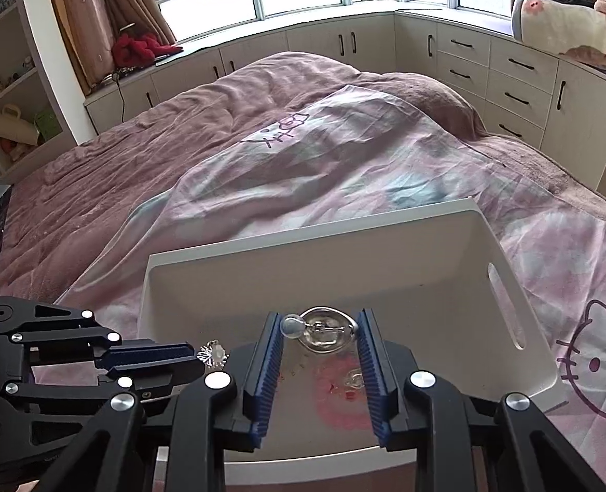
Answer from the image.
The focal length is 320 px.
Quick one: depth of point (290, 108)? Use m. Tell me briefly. Along the camera's viewing axis, point (290, 108) is 0.589 m out.
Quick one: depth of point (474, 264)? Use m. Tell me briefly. Along the camera's viewing axis, point (474, 264) is 0.261 m out.
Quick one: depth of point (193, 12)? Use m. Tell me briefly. Along the camera's viewing axis, point (193, 12) is 1.581 m out.
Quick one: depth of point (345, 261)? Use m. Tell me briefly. Along the camera's viewing axis, point (345, 261) is 0.270 m out.
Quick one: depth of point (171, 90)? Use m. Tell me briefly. Along the camera's viewing axis, point (171, 90) is 1.325 m out.
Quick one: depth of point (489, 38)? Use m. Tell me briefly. Along the camera's viewing axis, point (489, 38) is 1.026 m out.
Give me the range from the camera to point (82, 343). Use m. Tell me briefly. The camera's distance to point (82, 343) comes out to 0.144 m.
